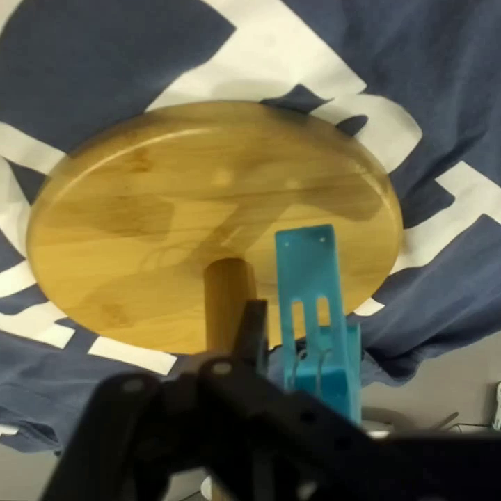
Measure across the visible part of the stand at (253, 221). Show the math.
Physical span ~ 15.1 cm
Opposite edges: (27, 246), (399, 206)
Span in pixels = sqrt((399 - 27)**2 + (246 - 206)**2) = 374 px
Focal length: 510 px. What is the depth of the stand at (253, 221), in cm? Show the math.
Depth = focal length * physical span / span in pixels = 510 * 15.1 / 374 = 20.6 cm
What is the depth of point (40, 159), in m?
0.183
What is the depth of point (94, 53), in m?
0.156
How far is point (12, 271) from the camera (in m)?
0.227
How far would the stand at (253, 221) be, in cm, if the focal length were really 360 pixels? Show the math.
Depth = focal length * physical span / span in pixels = 360 * 15.1 / 374 = 14.5 cm
